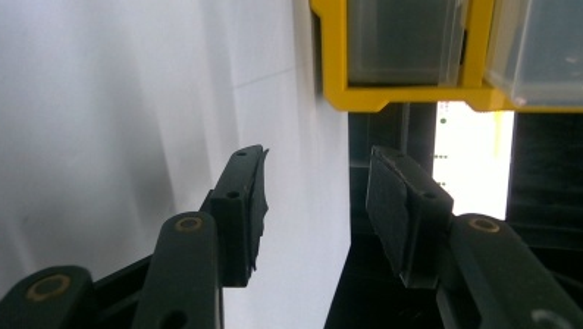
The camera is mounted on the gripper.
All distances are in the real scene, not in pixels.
The Euclidean distance from the spot at pixel <492, 153> to the spot at pixel <210, 163> measures 1598 mm.
From where the picture was taken, the spot at pixel <210, 163> is about 125 mm away.
Of the spot at pixel <359, 94> and the spot at pixel <231, 5>, nearest the camera position is the spot at pixel <231, 5>.
The estimated distance from the organizer at pixel <391, 99> to the spot at pixel <385, 34> is 47 mm.
